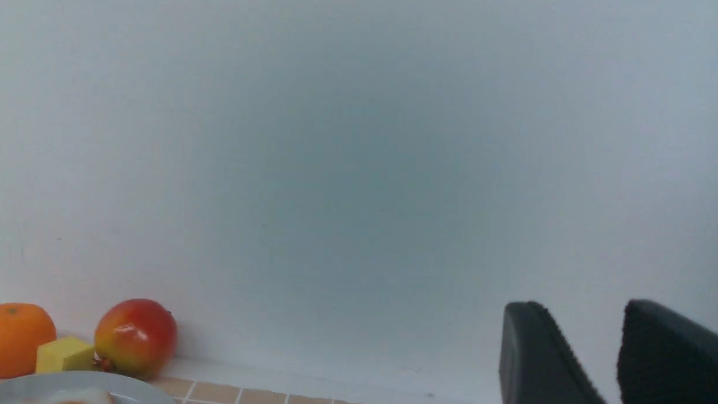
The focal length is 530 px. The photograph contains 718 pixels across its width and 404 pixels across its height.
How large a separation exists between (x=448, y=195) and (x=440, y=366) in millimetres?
199

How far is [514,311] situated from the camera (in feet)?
0.338

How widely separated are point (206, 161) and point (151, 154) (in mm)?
56

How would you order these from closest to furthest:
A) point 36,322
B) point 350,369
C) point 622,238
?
point 36,322 < point 622,238 < point 350,369

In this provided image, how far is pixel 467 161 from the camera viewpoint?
1.776 ft

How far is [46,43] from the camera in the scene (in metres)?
0.533

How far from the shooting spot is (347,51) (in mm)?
522

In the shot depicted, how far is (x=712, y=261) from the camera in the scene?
1.830 feet

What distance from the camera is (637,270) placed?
56.2 cm

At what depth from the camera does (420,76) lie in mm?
524

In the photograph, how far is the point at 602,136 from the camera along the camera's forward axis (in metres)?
0.531

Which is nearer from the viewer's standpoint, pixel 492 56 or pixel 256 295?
pixel 492 56

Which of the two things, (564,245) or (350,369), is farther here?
(350,369)

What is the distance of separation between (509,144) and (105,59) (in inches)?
16.17

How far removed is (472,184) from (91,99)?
395mm

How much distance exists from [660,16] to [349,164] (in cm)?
33.1

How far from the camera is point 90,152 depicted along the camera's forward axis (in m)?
0.554

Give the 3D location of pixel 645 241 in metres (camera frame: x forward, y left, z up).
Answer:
(0.554, -0.303, -0.041)

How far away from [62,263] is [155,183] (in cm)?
13.9

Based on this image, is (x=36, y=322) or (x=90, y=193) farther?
(x=90, y=193)

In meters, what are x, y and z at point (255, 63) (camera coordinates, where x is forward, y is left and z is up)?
(0.530, 0.102, 0.137)

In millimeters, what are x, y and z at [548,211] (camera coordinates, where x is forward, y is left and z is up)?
(550, -198, -10)

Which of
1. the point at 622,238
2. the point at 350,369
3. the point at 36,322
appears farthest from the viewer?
the point at 350,369
